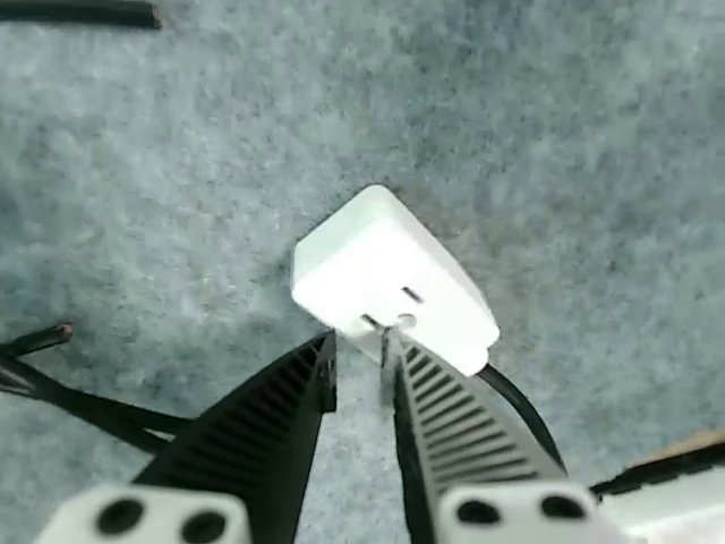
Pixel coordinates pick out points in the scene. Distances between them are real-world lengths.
(1) Distance from the spot at pixel [239, 36] to the spot at pixel [195, 364]?
Solution: 87 mm
(2) Distance from the spot at pixel [364, 261] to the spot at pixel [28, 320]?
Solution: 87 mm
(3) Distance from the spot at pixel [598, 119] to the spot at pixel [399, 311]?
Solution: 63 mm
(4) Is the spot at pixel [239, 36] further back in the scene than the spot at pixel [399, 311]? Return a boolean.
Solution: false
